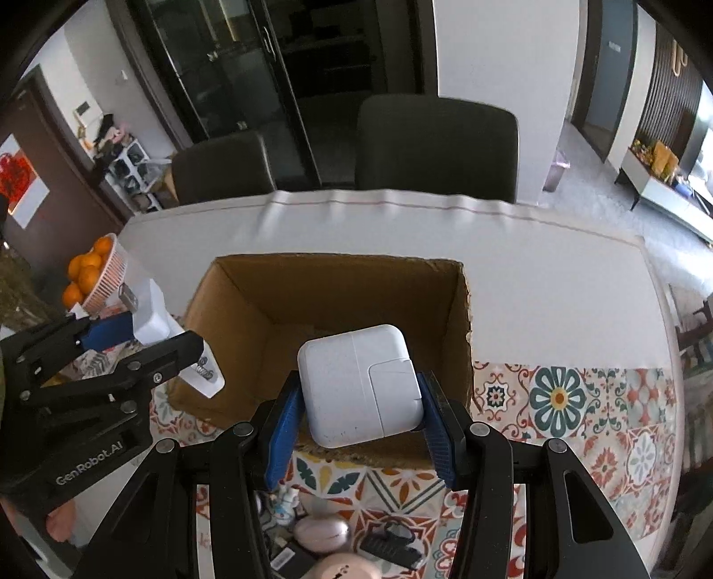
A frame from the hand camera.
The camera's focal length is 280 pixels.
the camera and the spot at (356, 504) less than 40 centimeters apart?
Yes

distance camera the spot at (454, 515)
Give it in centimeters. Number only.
23.1

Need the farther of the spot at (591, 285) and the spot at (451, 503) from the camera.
spot at (591, 285)

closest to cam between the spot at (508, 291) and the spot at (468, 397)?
spot at (468, 397)

